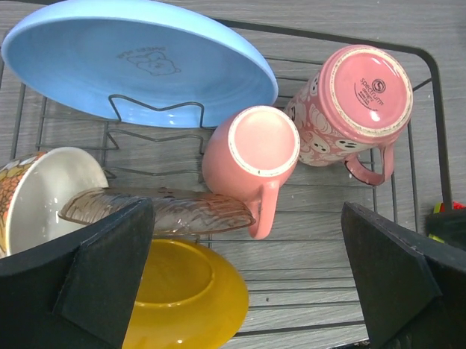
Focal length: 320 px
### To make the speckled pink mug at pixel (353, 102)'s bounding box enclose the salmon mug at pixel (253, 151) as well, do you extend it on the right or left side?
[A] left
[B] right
A

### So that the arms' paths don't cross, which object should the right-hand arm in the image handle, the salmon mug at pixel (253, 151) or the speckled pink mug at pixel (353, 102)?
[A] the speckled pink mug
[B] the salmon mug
A

